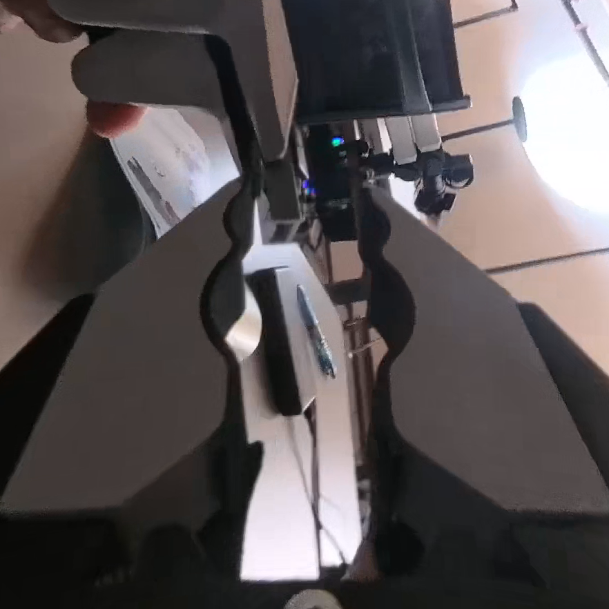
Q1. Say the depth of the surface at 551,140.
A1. 452.3 centimetres

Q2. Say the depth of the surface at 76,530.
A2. 6.5 centimetres

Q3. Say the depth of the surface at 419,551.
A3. 69.3 centimetres

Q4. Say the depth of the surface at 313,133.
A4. 147.6 centimetres

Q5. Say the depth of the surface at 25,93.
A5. 24.4 centimetres

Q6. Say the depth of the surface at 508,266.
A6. 392.5 centimetres

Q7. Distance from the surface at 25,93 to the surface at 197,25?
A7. 14.6 centimetres

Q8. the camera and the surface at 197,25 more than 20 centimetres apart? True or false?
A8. false

